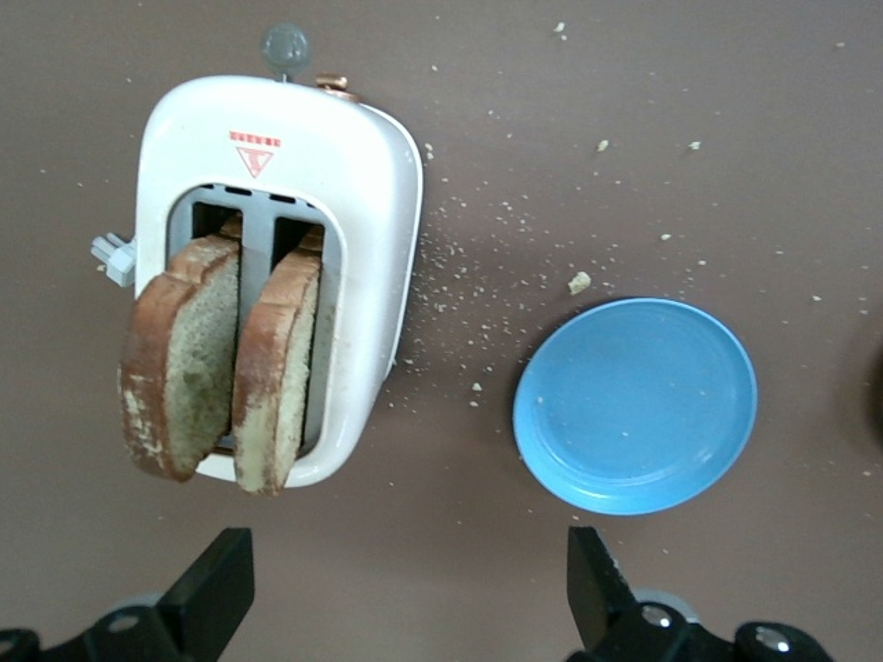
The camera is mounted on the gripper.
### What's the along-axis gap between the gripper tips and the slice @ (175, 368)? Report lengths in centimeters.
about 6.6 cm

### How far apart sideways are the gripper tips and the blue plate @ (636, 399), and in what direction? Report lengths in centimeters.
right: 17.3 cm

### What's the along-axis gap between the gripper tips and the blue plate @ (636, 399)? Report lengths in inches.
about 11.5 in

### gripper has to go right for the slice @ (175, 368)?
no

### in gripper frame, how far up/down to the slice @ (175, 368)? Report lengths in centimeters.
up: 4.3 cm

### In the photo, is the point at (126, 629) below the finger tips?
yes

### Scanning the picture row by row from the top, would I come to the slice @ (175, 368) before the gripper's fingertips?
yes

